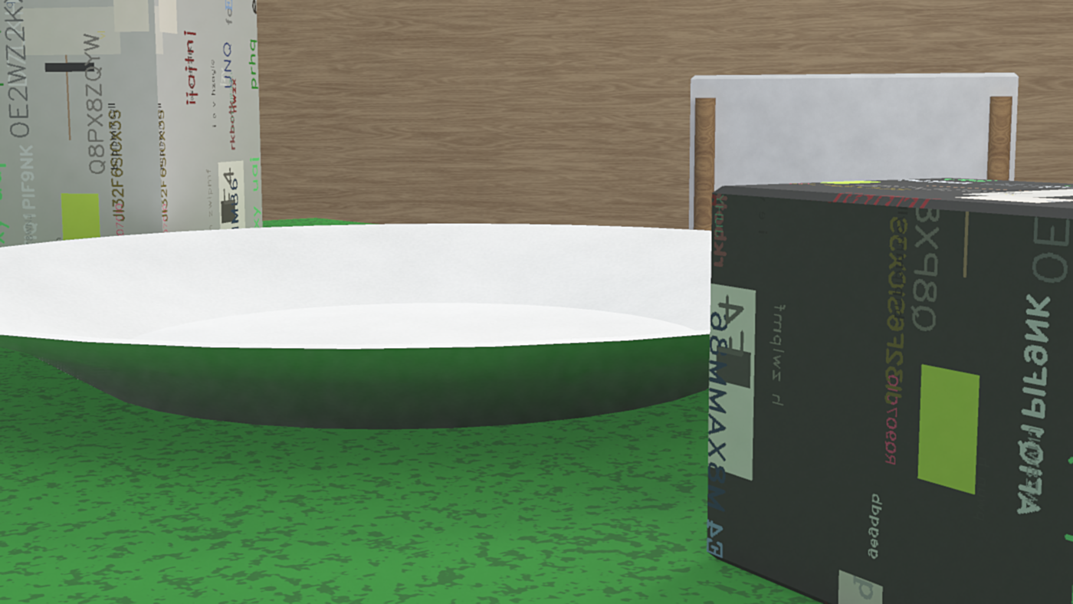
How far off is the plate at <371, 308> from whoever took this picture?
=> around 333 millimeters
Which is at less depth: pixel <568, 335> or pixel <4, 114>?
=> pixel <568, 335>
please estimate depth for pixel <891, 346>
=> around 131 millimeters
What distance is pixel <60, 292> from the camera at?
=> around 301 millimeters
Which sits further from the lens, pixel <267, 224> or pixel <950, 438>?
=> pixel <267, 224>
So how far away from us is pixel <59, 149> in this picture?
=> around 364 millimeters
